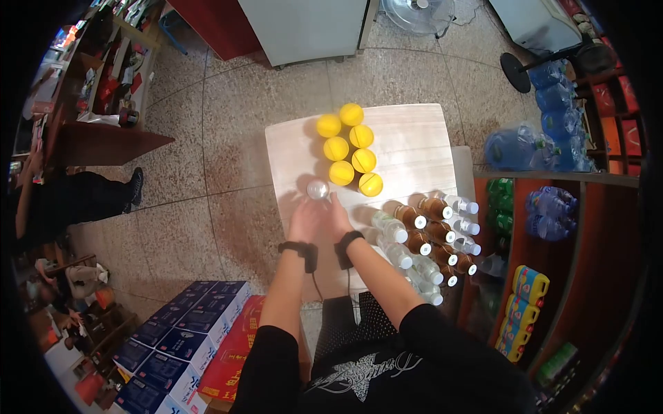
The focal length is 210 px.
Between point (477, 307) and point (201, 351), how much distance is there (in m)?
1.524

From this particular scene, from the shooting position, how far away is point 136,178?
3.598ft

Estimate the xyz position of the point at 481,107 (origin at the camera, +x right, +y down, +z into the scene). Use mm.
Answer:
(1047, -698, 1089)

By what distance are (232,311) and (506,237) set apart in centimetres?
167.7

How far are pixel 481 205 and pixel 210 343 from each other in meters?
1.573

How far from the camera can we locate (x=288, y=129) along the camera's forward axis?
2.092 feet

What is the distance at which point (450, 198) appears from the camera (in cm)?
63.5

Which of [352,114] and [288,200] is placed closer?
[352,114]

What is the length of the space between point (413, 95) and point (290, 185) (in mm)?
992

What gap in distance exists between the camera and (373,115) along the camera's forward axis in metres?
0.642

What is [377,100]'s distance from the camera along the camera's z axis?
1125mm

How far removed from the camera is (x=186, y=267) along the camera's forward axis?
1228mm

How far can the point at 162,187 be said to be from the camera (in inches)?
45.75

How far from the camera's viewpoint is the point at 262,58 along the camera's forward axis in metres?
1.064

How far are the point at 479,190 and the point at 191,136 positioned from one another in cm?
184.3

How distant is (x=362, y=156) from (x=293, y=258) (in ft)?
1.019

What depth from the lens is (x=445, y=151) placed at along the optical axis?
0.642 meters

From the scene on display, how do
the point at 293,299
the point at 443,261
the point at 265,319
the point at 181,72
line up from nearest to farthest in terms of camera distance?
the point at 265,319, the point at 293,299, the point at 443,261, the point at 181,72

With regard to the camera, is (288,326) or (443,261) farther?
(443,261)

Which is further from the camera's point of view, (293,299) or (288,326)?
(293,299)

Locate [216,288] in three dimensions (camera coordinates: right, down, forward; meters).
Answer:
(-0.726, 0.514, 1.135)

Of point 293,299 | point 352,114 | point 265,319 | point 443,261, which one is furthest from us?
point 443,261

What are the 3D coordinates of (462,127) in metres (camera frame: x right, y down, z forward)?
(0.855, -0.518, 1.119)
